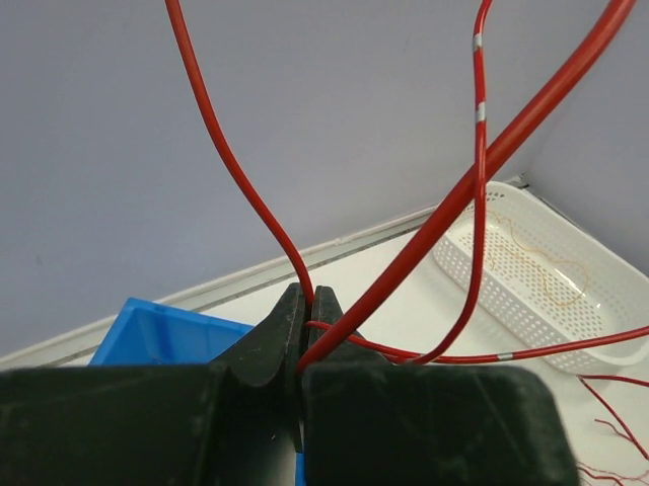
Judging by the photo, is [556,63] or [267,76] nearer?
[267,76]

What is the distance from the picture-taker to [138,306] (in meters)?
0.412

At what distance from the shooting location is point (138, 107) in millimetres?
356

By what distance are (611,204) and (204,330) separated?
2.804ft

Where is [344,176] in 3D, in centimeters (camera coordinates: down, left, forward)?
(-10.7, -2.5, 59.0)

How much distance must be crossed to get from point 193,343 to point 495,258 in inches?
21.32

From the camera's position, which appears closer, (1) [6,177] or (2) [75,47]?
(2) [75,47]

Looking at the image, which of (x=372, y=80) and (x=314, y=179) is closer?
(x=372, y=80)

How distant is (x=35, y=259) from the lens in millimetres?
409

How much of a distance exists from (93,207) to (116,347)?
0.144 m

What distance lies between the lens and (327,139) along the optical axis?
20.26 inches

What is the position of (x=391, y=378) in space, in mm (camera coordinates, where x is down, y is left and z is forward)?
(11, -5, 33)

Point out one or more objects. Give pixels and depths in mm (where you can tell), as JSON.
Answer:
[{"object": "white perforated basket", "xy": [526, 272], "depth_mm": 710}, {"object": "red cable", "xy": [234, 171]}]

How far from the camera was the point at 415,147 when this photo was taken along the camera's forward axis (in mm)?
632

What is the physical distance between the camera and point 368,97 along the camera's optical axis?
1.643 feet

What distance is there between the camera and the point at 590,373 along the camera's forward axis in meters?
0.555

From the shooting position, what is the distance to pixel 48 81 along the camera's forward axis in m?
0.305

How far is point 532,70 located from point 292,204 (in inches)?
18.43
